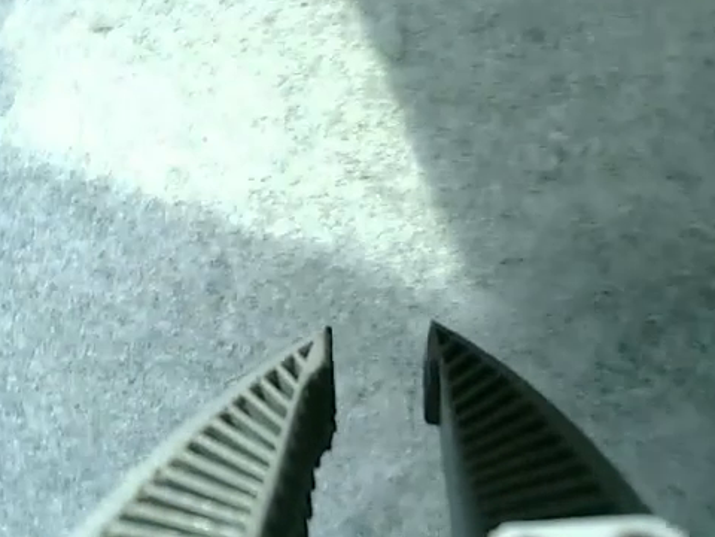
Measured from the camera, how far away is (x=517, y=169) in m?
0.26

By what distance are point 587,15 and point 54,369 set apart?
0.27m

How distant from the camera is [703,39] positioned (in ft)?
0.82

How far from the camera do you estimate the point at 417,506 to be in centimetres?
24.5

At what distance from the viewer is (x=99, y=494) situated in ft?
0.94

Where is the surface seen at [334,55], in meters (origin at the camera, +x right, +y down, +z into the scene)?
(-0.010, -0.095, 0.299)

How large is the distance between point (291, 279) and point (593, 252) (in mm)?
120

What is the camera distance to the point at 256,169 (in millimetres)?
297

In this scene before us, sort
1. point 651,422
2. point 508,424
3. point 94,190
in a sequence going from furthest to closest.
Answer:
point 94,190 > point 651,422 > point 508,424

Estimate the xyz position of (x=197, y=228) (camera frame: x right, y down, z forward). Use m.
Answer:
(-0.070, -0.017, 0.298)

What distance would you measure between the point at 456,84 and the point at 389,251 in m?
0.08

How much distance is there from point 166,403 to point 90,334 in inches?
1.95

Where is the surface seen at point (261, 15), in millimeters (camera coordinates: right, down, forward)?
(-45, -118, 316)

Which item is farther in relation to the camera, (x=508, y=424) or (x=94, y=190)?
(x=94, y=190)

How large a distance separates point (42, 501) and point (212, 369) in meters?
0.09

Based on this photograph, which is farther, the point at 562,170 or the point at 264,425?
the point at 562,170

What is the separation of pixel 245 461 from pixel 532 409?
0.04 metres

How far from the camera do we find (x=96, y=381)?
295mm

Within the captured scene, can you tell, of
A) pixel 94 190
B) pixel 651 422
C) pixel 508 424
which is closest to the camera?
pixel 508 424

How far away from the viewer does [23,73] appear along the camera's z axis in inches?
13.82

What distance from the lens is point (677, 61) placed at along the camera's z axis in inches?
9.94

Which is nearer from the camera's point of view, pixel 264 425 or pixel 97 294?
pixel 264 425

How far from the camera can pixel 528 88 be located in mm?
268
